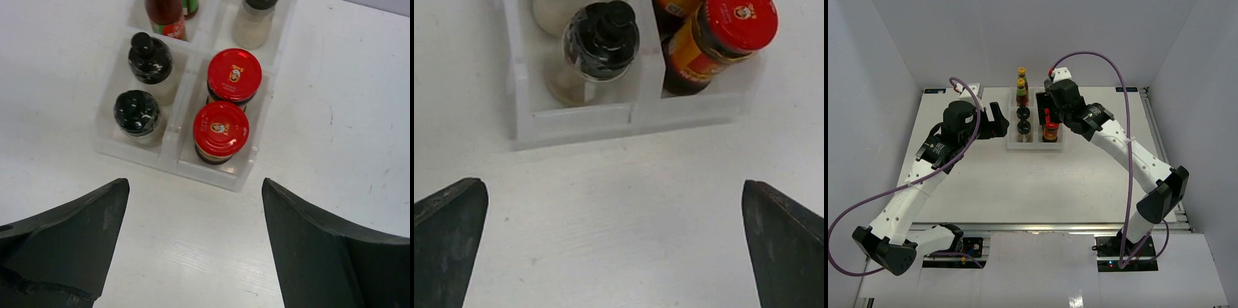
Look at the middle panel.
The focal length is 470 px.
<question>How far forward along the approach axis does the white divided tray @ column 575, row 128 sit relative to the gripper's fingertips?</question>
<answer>approx. 0.196 m</answer>
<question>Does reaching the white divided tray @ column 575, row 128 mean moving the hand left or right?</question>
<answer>left</answer>
